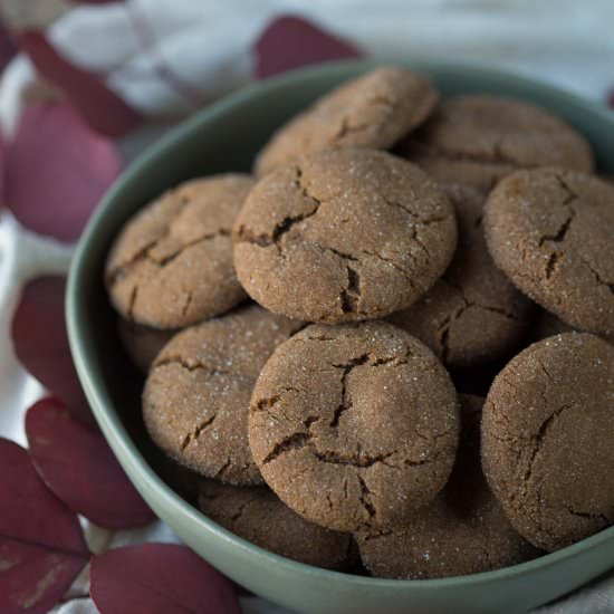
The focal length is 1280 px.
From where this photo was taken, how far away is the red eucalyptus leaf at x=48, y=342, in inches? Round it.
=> 17
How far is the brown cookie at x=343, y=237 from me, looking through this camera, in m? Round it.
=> 0.36
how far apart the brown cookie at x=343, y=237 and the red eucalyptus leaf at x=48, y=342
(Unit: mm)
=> 116
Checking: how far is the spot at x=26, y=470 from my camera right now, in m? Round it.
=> 0.39
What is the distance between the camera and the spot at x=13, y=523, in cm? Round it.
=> 37
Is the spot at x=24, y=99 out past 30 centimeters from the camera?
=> Yes.
